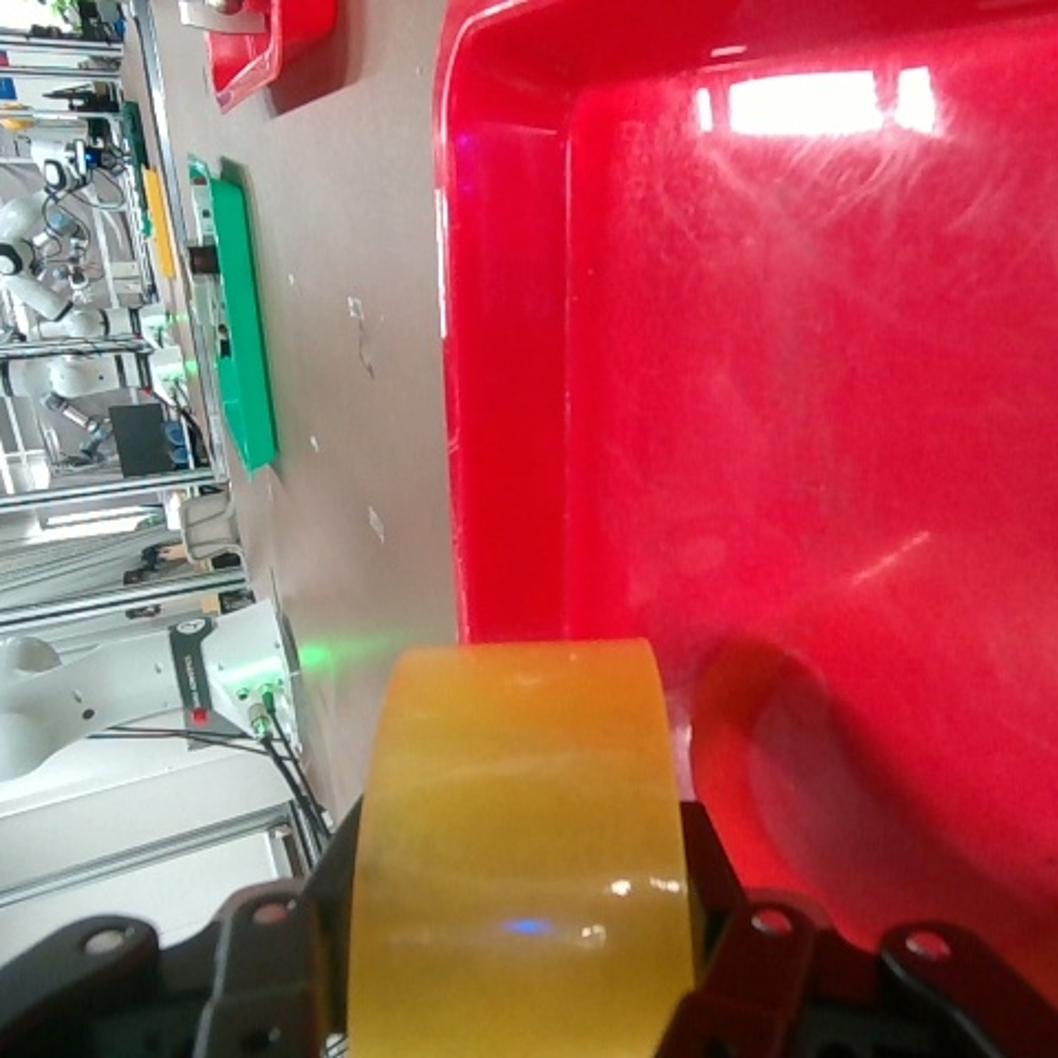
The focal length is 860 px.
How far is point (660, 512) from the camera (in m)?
0.21
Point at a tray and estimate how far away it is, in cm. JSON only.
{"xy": [922, 395], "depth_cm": 13.1}
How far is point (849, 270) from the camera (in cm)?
14.0
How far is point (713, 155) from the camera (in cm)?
16.7
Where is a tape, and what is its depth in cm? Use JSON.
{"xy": [514, 816], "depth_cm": 12.5}
